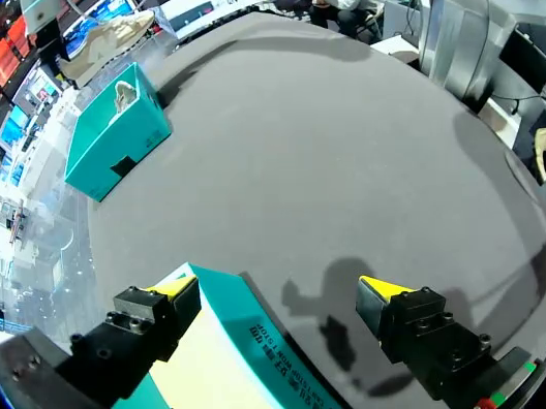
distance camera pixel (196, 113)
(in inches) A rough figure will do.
20 inches
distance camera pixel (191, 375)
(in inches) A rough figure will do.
10 inches
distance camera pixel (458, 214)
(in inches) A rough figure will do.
10 inches
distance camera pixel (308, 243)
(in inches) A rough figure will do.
12 inches
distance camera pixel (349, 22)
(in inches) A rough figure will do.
42 inches
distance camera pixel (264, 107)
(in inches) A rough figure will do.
18 inches
